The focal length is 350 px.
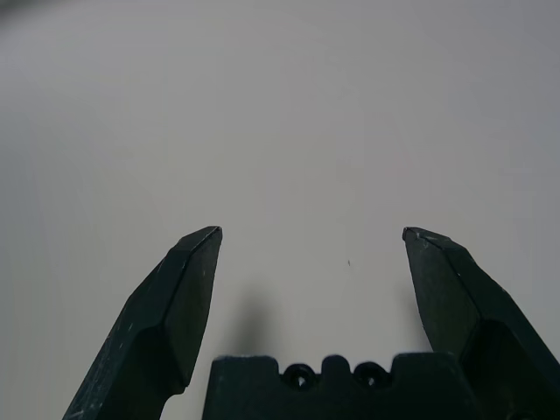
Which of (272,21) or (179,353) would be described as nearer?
(179,353)

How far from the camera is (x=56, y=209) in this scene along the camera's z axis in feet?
0.57

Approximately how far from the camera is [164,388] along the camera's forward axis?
0.271ft

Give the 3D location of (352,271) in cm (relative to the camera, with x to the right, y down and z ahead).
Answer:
(3.5, 2.7, 15.7)

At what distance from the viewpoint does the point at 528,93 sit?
25.9 centimetres

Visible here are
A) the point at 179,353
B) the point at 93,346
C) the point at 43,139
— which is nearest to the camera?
the point at 179,353

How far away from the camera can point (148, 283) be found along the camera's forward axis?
0.09 m

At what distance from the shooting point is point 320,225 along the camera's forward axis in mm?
173

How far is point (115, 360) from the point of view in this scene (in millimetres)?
67

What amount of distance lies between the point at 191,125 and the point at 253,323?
0.14 m

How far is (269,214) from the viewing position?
177mm

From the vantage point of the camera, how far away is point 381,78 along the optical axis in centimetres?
26.5

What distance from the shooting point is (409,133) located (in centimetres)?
22.1

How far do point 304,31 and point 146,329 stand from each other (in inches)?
12.02

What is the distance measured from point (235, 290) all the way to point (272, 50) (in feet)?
0.70

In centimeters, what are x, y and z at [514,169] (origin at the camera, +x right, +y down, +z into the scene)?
(14.3, -2.6, 20.4)

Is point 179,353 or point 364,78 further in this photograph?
point 364,78

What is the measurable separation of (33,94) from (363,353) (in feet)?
0.88

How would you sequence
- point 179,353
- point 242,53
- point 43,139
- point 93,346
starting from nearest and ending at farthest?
point 179,353 → point 93,346 → point 43,139 → point 242,53

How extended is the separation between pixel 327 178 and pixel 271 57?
13.6 centimetres

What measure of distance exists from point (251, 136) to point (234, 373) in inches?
6.80

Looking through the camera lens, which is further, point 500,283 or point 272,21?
point 272,21

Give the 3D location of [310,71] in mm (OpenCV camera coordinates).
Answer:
(27, -109, 265)
